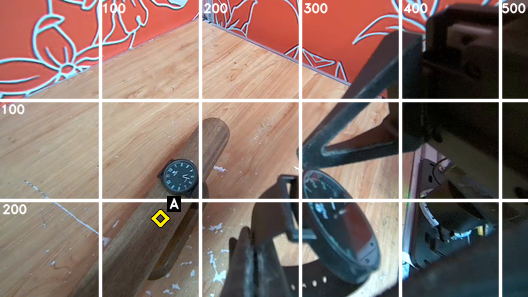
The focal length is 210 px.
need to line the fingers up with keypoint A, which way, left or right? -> left
